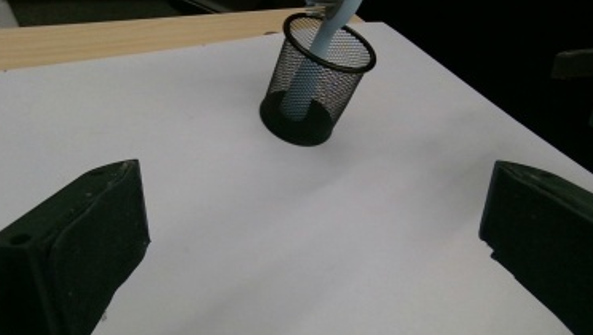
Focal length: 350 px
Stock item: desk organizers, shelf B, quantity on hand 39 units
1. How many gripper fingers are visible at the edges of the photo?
Two
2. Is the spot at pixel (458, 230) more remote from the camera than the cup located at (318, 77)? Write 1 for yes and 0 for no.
1
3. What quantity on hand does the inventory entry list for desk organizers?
39 units
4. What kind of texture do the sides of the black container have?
Wire mesh
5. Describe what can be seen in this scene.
A black mesh cup holding a light blue object stands on a white surface, near its far edge. Dark gripper fingers show at the left and right edges of the view. A strip of light wood runs along the back on the left, and the area beyond the surface on the right is very dark.
